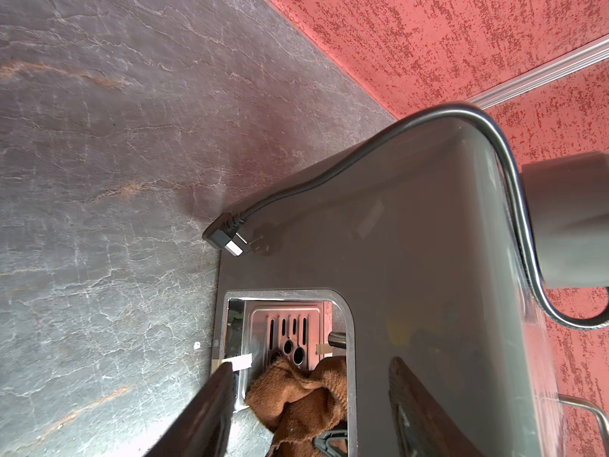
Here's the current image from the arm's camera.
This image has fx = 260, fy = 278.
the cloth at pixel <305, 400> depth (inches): 11.0
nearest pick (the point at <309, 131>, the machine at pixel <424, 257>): machine at pixel <424, 257>
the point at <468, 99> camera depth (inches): 28.7
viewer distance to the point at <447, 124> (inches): 5.1
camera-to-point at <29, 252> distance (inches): 8.0
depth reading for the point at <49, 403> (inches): 7.8
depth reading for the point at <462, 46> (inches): 22.1
